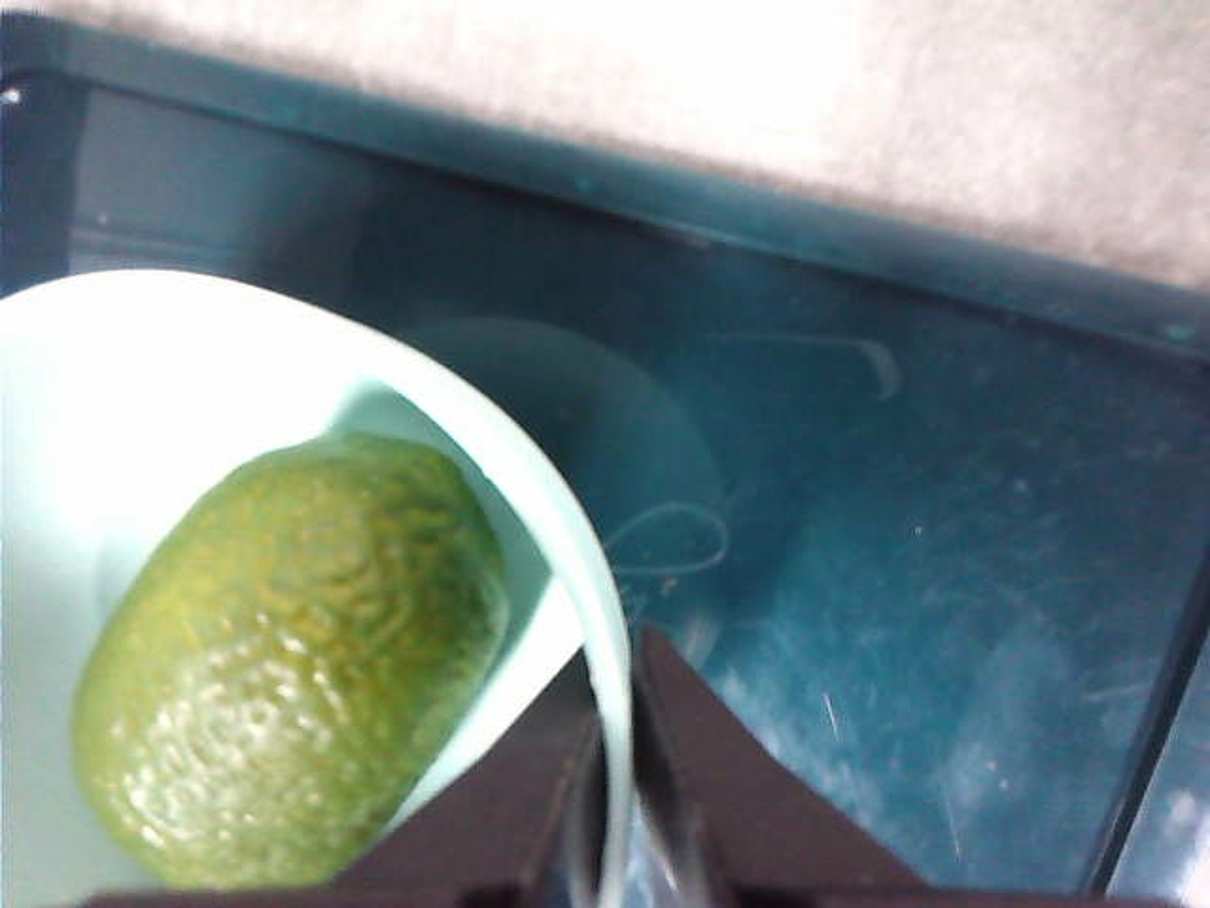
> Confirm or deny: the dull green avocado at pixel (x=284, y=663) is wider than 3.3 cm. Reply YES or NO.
YES
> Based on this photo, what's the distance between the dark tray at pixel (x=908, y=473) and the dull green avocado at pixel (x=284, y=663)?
Roughly 10.0 cm
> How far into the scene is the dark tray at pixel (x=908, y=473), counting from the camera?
Roughly 14.3 cm
